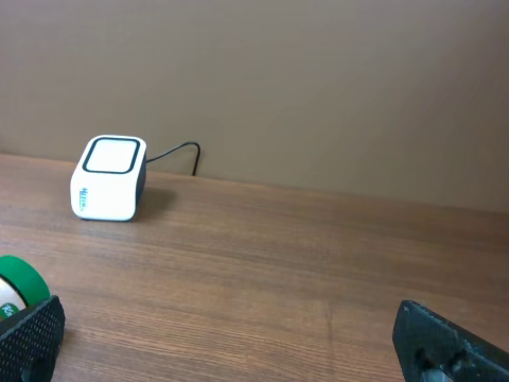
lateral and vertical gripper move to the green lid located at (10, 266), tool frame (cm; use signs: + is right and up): [-18, -11]
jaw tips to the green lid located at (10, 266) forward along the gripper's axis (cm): 16
